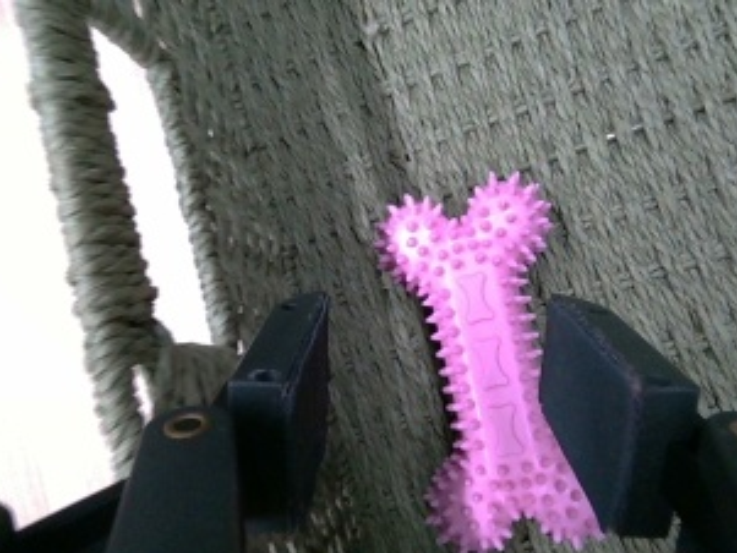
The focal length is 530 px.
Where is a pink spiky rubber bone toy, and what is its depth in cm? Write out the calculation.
Pixel: (459, 260)
Opposite edges: (462, 219), (512, 523)
Span in pixels = √((512 - 462)² + (523 - 219)²) = 308 px
Actual span ≈ 9.3 cm
Depth = focal length · actual span / span in pixels = 530 · 9.3 / 308 = 16.0 cm
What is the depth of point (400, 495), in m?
0.191
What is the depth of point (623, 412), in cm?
7.2
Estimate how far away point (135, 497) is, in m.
0.055
